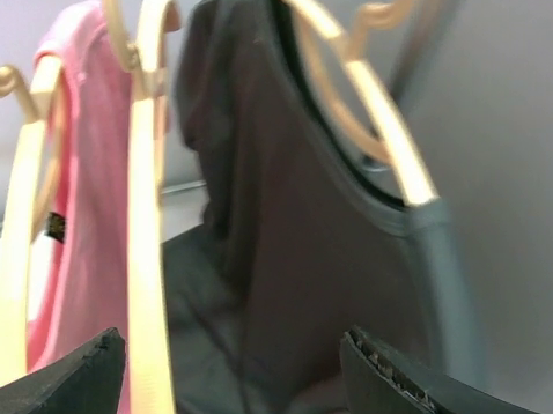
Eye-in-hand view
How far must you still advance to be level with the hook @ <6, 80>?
approx. 9.3 centimetres
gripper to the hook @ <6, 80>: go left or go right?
left
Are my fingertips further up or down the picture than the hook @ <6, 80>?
down
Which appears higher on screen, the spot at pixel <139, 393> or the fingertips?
the fingertips
